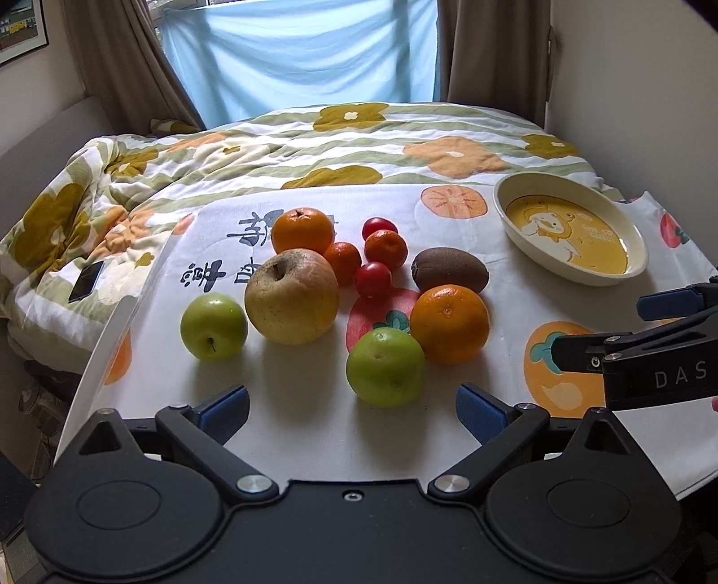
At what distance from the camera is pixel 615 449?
67mm

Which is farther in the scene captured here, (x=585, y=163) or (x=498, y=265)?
(x=585, y=163)

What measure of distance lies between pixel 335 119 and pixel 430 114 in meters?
0.346

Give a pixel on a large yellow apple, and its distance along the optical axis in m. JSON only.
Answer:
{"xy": [292, 298], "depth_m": 0.234}

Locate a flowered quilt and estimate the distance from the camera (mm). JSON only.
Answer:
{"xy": [359, 139], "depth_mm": 928}

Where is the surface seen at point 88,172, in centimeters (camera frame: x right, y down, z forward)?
(-80.9, -42.5, 71.5)

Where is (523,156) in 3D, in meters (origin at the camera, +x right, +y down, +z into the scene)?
(0.541, -0.493, 0.878)

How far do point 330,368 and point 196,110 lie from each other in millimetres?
1721

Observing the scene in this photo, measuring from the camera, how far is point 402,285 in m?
0.307

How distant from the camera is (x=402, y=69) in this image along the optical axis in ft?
4.246

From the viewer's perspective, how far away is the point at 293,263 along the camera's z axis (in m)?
0.243

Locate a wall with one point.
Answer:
(637, 90)

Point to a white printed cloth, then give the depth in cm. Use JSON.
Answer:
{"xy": [314, 431], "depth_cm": 22.5}

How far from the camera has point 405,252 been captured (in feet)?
1.018

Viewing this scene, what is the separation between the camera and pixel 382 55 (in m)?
1.237

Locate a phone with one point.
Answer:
(86,281)

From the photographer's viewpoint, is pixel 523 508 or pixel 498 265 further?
pixel 498 265

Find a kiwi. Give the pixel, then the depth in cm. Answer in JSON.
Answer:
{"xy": [450, 271], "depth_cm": 27.7}

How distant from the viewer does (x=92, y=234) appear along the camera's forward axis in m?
0.674

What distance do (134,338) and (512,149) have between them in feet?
3.642

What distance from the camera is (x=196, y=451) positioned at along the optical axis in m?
0.071

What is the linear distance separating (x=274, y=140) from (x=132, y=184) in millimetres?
488

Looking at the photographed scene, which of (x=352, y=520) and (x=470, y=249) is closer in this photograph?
(x=352, y=520)
